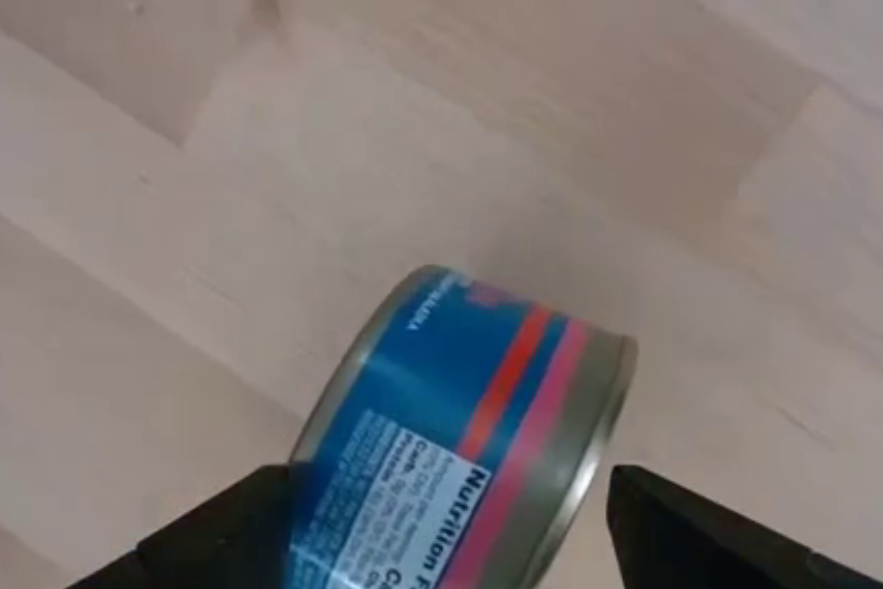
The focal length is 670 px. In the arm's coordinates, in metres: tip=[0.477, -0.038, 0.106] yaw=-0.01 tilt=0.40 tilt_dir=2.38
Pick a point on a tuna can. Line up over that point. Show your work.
Tuna can: pixel (449, 447)
Where the gripper would land: (442, 492)
Error right in the image ≈ 0.002 m
Error up in the image ≈ 0.008 m
Image right, in the arm's axes = (cos(yaw), sin(yaw)) = (cos(-0.01), sin(-0.01)) = (1.000, -0.010)
Image up, in the arm's axes = (-sin(yaw), cos(yaw)) = (0.010, 1.000)
Move = error right · image right + error up · image up = 0.002 · (1.000, -0.010) + 0.008 · (0.010, 1.000) = (0.002, 0.008) m
New position = tip + move = (0.477, -0.038) + (0.002, 0.008) = (0.479, -0.030) m
Distance to move = √(0.002² + 0.008²) = 0.008 m
Lined up before moving (within 0.02 m)? 0.008 < 0.02, so yes
